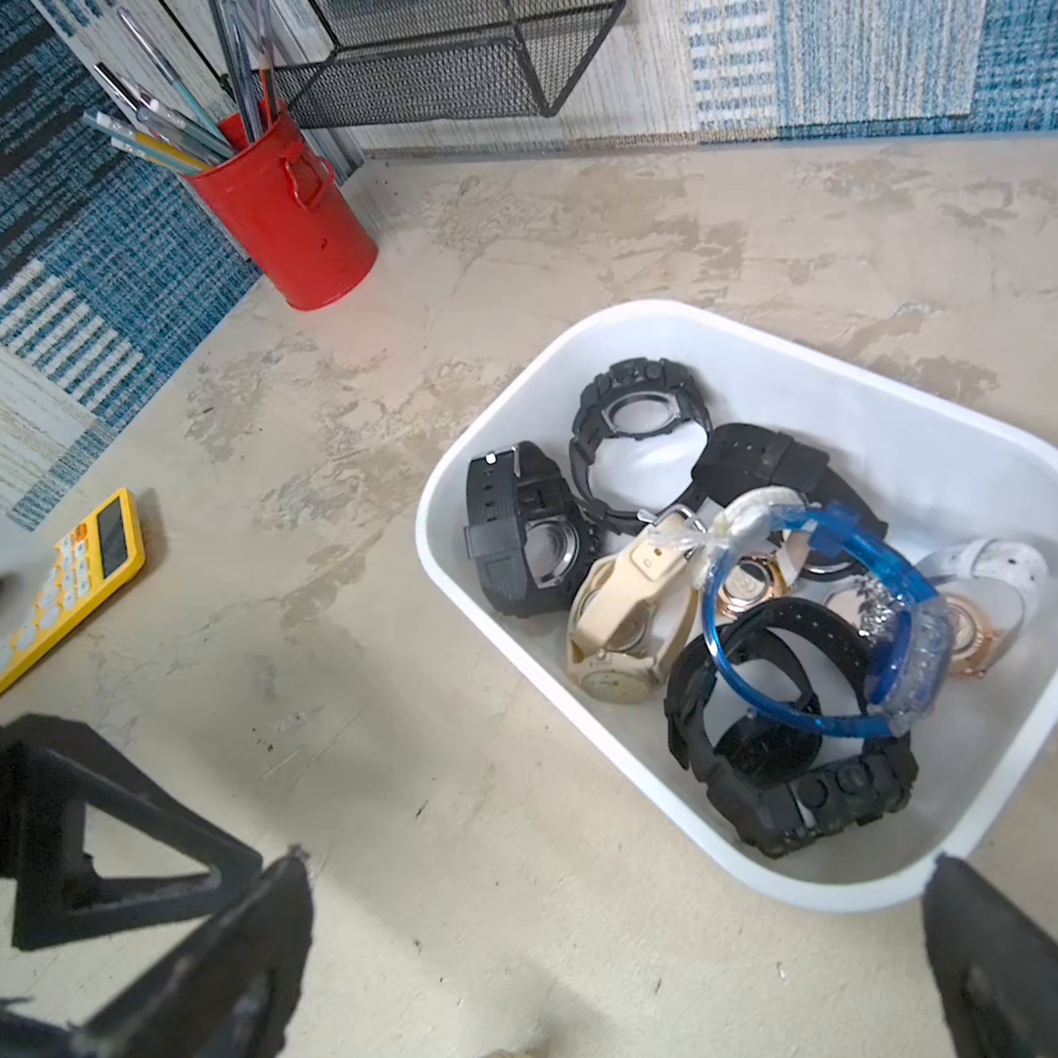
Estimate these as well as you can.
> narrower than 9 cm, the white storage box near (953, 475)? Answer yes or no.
no
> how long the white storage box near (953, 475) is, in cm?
25.6 cm
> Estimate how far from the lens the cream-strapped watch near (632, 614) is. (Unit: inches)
9.8 in
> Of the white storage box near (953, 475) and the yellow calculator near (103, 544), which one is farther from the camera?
the yellow calculator
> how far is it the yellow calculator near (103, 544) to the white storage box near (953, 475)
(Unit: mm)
528 mm
